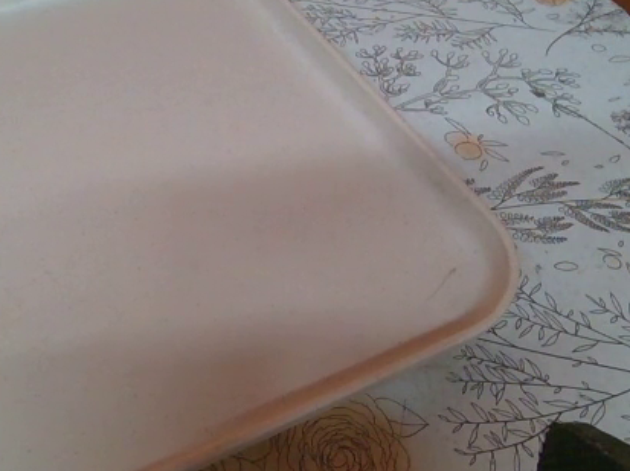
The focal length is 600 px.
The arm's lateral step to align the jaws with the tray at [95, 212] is 59 mm left.
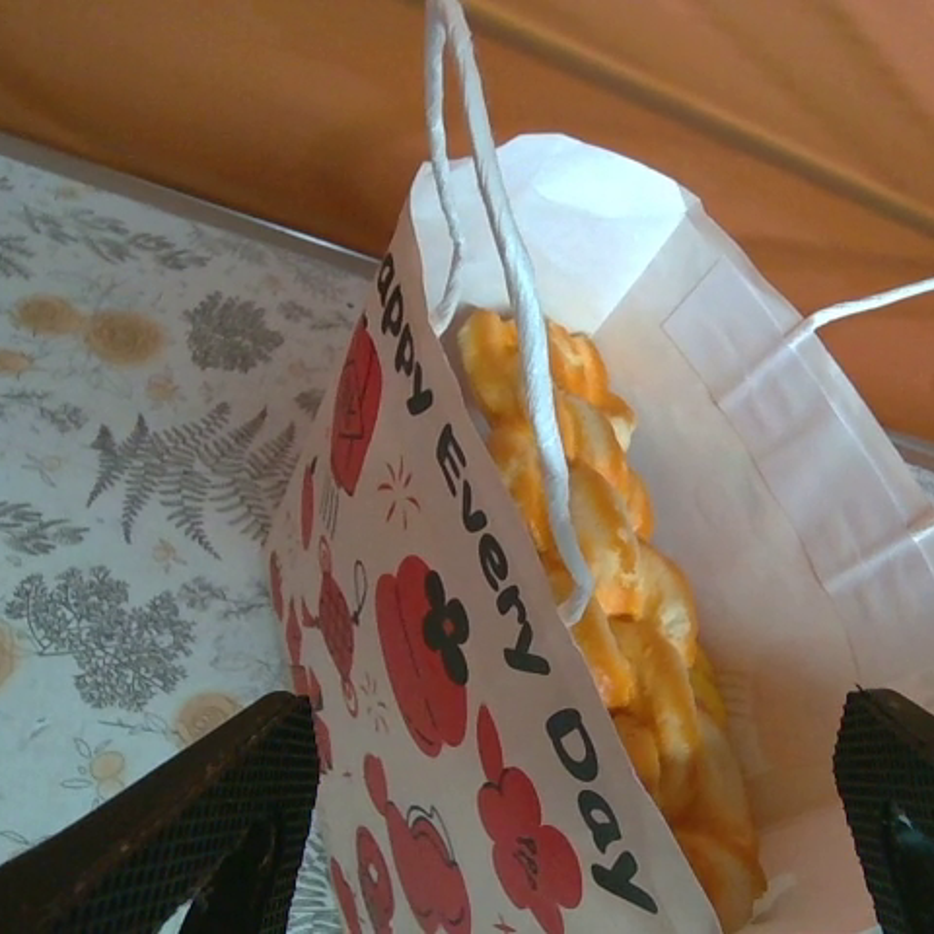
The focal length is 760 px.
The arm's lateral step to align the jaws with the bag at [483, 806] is 24 mm left.
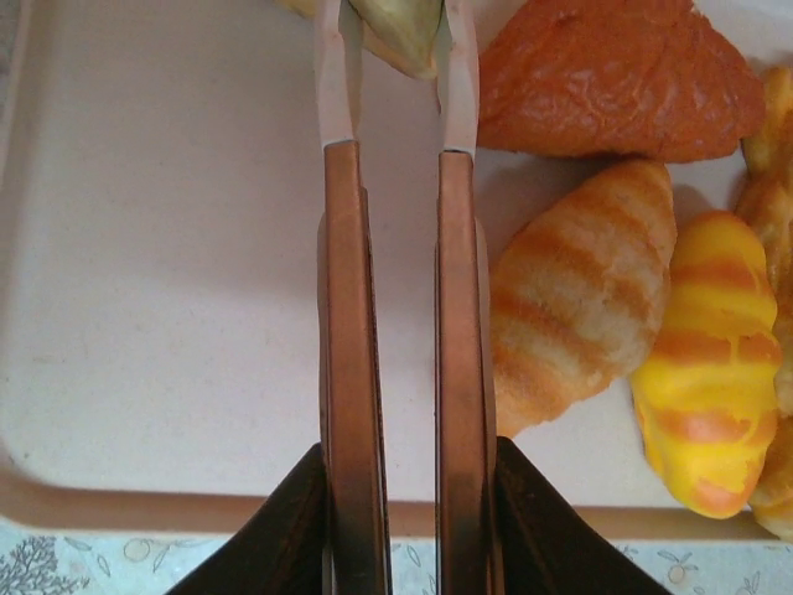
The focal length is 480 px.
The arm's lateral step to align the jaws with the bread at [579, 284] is 60 mm right.
